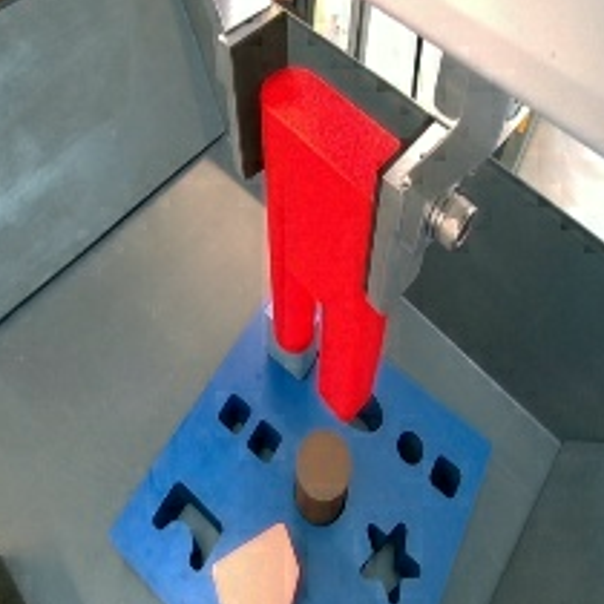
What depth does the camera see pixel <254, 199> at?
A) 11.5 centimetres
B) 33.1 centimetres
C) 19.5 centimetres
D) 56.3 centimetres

D

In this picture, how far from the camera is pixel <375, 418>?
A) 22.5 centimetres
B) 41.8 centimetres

B

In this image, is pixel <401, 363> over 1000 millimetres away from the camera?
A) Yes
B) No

B

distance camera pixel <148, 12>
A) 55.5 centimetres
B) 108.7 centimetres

A

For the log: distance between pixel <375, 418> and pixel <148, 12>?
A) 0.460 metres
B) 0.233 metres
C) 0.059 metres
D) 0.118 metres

A

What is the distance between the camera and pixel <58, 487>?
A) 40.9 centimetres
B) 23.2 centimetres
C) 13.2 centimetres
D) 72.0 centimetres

A

